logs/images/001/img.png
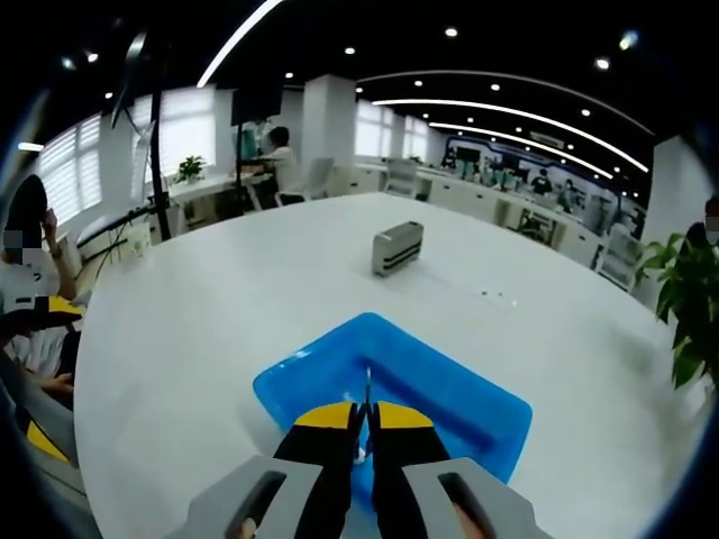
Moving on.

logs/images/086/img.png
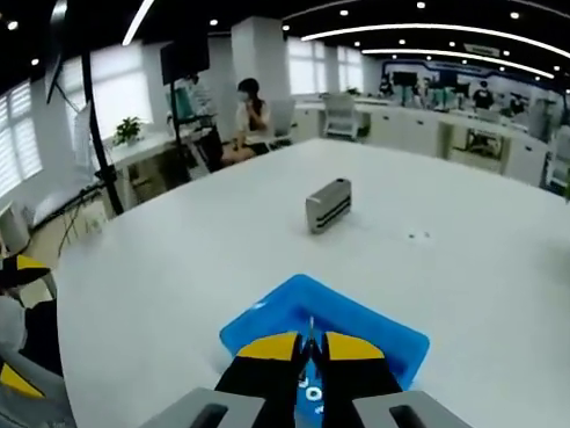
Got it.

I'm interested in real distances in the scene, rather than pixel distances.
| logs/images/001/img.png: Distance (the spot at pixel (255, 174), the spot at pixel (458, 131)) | 558.7 centimeters |
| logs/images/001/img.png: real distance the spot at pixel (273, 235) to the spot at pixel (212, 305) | 27.0 centimeters |
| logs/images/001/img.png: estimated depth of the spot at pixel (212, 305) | 28.0 centimeters |
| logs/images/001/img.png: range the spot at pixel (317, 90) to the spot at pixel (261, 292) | 437.6 centimeters |
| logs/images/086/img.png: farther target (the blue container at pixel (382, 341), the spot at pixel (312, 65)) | The spot at pixel (312, 65) |
